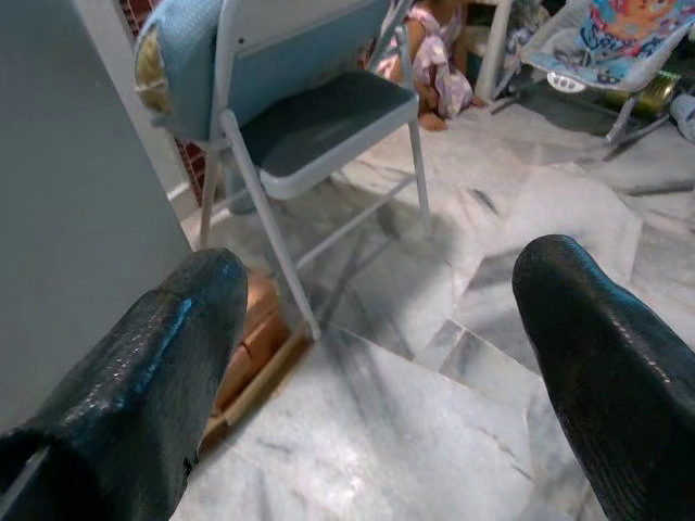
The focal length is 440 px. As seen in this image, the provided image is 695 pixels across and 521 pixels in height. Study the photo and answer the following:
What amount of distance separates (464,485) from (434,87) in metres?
1.132

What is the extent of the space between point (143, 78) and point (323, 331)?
0.598 m

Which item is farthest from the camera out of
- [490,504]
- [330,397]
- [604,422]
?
[330,397]

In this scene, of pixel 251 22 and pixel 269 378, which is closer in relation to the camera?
pixel 251 22

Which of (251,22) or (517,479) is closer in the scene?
(251,22)

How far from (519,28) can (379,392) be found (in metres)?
1.332

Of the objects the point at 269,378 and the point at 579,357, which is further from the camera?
the point at 269,378

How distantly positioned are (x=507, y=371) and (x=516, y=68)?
1.116 m

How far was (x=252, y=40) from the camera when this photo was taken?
0.556 meters

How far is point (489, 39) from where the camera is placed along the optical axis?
4.826 ft

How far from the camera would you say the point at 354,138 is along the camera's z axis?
0.776m

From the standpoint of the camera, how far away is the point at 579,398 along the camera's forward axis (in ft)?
0.250

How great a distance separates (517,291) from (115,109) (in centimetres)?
54.8

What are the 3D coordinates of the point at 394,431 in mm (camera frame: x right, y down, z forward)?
(85, 320, 811)

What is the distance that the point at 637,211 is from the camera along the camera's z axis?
1161mm

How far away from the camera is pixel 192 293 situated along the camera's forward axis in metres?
0.077

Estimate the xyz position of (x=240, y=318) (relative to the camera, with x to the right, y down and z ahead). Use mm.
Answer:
(-24, 14, 100)

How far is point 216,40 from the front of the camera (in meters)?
0.539

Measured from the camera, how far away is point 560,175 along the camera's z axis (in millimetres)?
1276

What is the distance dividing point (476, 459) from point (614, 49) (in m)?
1.369

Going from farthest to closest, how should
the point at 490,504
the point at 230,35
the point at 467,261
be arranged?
1. the point at 467,261
2. the point at 490,504
3. the point at 230,35

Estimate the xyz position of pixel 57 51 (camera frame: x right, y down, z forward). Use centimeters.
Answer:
(-29.3, -20.7, 44.3)

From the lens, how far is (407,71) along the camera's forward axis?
2.884 feet
